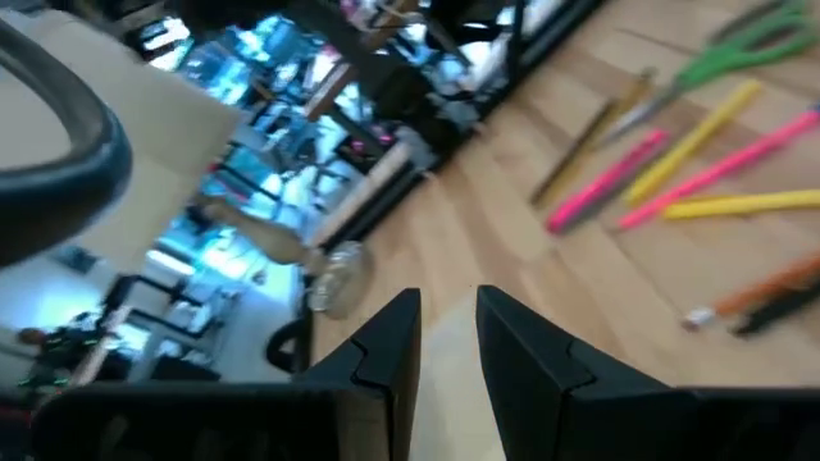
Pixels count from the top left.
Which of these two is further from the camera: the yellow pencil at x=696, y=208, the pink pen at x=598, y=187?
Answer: The pink pen
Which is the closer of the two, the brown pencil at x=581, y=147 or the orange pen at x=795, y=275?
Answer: The orange pen
